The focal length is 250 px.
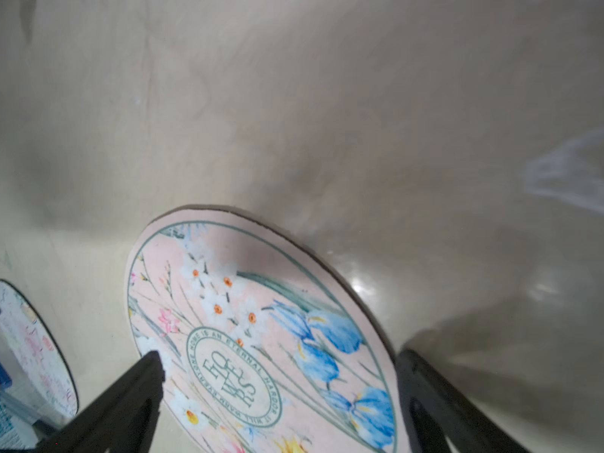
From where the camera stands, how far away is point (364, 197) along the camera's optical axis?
8.4 centimetres

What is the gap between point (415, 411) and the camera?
0.292 ft

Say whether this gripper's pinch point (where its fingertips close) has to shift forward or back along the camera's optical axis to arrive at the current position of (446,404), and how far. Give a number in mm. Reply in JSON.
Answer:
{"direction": "back", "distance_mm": 22}

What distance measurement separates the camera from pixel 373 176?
81 millimetres

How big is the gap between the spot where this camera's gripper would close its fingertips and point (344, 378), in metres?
0.031

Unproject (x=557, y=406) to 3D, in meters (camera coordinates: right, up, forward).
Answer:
(0.075, -0.050, 0.083)

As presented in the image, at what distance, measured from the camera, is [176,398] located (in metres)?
0.175

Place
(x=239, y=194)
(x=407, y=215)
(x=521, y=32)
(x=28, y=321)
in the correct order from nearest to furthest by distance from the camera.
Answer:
1. (x=521, y=32)
2. (x=407, y=215)
3. (x=239, y=194)
4. (x=28, y=321)

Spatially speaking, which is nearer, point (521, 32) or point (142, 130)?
point (521, 32)

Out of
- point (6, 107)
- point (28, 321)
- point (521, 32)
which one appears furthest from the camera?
point (28, 321)

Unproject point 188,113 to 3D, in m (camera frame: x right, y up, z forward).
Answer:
(-0.046, 0.042, 0.098)

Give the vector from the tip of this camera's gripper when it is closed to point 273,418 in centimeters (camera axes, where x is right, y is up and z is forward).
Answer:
(-0.8, -4.7, 4.3)

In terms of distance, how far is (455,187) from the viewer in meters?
0.074

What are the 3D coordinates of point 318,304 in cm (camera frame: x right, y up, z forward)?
(0.6, -2.9, 10.3)

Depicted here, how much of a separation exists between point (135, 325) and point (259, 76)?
172 mm

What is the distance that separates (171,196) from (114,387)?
74 millimetres

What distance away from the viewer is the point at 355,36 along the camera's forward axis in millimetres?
71

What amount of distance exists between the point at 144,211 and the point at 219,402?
0.117m

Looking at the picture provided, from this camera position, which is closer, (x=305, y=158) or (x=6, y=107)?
(x=305, y=158)

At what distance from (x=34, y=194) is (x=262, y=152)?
0.638ft

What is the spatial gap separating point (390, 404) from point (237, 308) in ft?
0.244

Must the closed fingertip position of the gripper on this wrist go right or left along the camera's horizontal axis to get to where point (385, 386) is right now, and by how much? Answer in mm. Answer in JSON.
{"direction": "right", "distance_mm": 40}

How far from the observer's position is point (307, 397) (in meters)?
0.122

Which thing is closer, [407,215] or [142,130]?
[407,215]

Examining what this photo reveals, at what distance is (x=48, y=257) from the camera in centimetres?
19.0

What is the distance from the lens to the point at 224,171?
100mm
